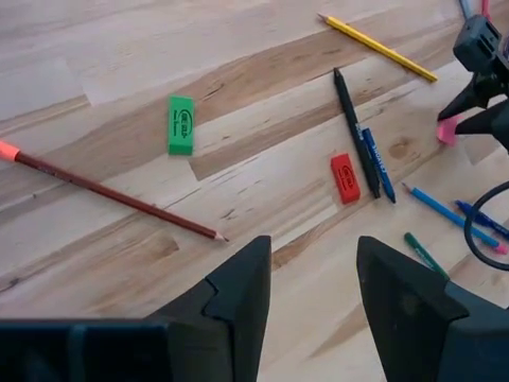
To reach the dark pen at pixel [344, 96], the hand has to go right.
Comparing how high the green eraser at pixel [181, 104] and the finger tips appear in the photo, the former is higher.
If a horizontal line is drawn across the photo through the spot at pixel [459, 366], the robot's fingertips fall above it.
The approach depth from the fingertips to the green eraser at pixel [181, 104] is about 20.3 cm.
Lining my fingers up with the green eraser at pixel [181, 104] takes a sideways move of 10.2 cm left.
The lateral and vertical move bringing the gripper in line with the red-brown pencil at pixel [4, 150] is 20.9 cm left and 0.3 cm up.
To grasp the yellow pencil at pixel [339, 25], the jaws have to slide right.
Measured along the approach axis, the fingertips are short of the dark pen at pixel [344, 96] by 27.7 cm.
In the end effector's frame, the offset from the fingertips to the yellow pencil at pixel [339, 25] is 4.3 cm right, 10.0 cm up and 31.0 cm forward.
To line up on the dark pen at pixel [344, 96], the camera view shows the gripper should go up.
